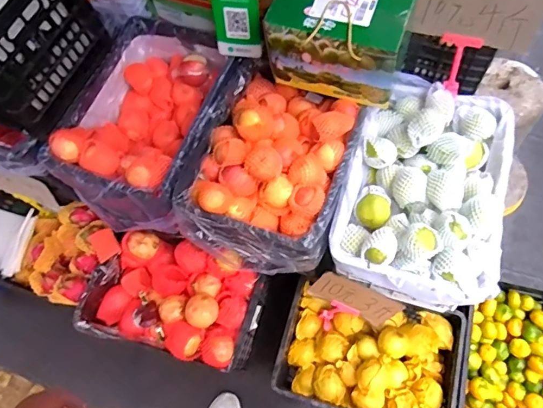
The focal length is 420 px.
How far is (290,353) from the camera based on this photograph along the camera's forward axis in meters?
1.250

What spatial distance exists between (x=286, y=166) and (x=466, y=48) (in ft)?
1.675

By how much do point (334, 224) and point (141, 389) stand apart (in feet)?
3.297

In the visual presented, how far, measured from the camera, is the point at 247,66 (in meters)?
1.098

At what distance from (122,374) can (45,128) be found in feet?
2.995

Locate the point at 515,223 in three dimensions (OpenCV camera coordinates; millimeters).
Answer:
(931, 74, 1530)

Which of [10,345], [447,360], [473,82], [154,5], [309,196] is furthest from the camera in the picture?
[10,345]

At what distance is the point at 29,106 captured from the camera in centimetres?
99.0

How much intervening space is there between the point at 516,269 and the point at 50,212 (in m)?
1.654

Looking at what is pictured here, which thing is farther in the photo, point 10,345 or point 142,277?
point 10,345

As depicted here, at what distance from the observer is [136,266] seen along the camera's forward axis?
4.705 ft

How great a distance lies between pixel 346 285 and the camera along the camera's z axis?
110.5cm

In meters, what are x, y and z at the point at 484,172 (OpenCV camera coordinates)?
(0.502, -0.074, 0.951)

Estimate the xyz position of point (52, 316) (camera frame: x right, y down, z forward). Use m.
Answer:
(-0.863, 0.447, 1.710)

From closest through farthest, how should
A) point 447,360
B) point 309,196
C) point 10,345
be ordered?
point 309,196 < point 447,360 < point 10,345

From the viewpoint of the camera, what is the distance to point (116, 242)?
1.348 m

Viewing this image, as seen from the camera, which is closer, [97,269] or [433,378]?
[433,378]

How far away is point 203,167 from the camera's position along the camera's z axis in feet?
3.267

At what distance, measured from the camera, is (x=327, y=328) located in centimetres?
124.0

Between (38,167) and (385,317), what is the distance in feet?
3.370

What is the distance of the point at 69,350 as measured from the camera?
1631 mm

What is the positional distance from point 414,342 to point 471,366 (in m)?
0.172

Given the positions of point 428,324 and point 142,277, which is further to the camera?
point 142,277
